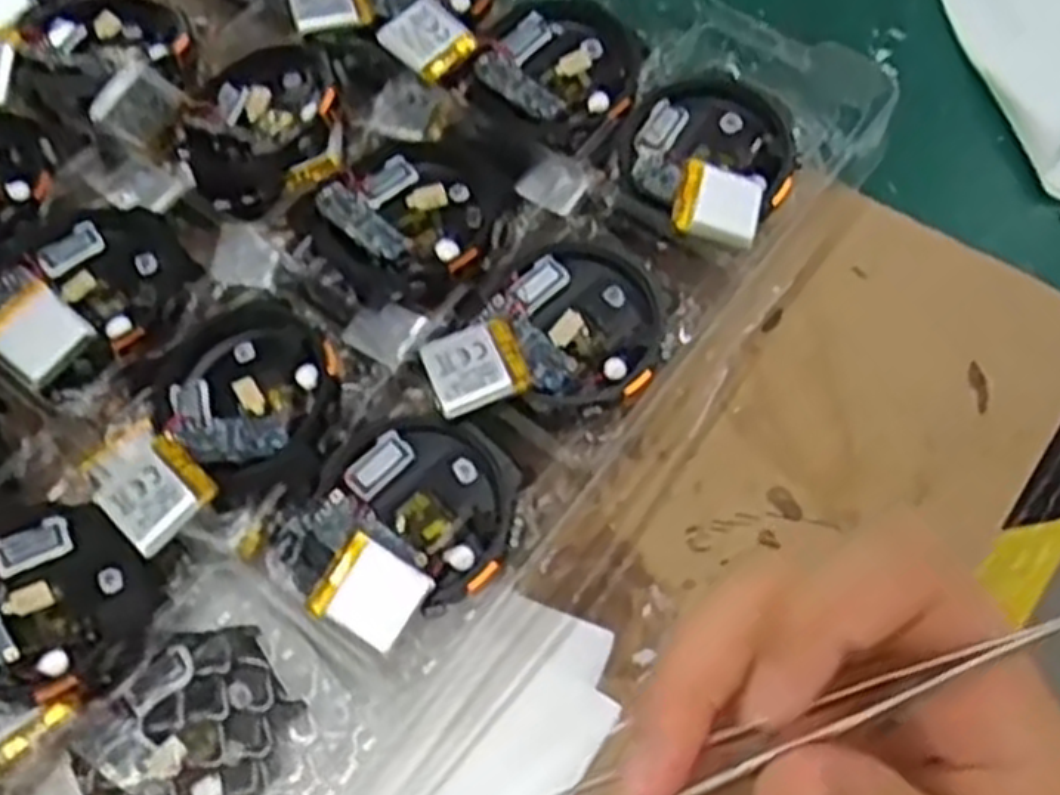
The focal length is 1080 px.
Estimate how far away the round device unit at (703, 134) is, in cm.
30.2
